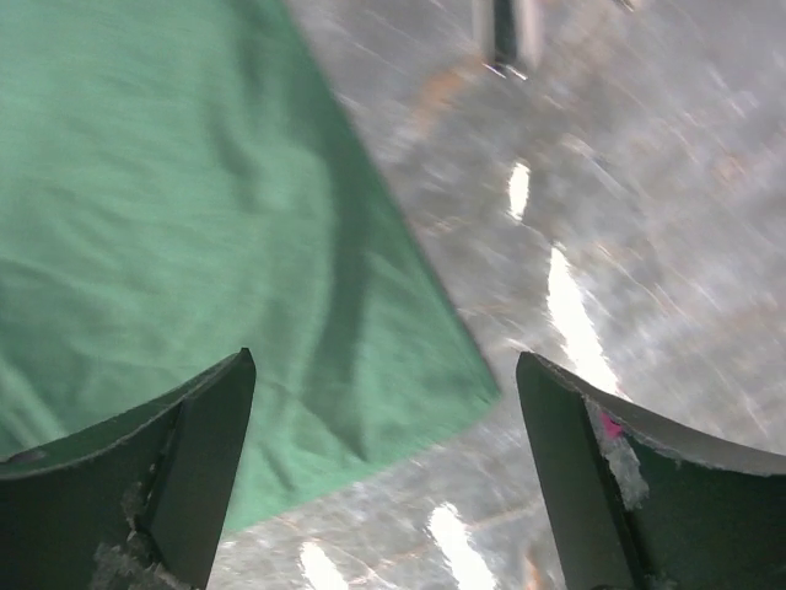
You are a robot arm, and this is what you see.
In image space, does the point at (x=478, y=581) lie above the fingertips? No.
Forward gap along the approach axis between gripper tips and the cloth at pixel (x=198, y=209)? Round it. 3 inches or so.
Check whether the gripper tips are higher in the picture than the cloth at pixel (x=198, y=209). No.
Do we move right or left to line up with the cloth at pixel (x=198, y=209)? Left, that's it.
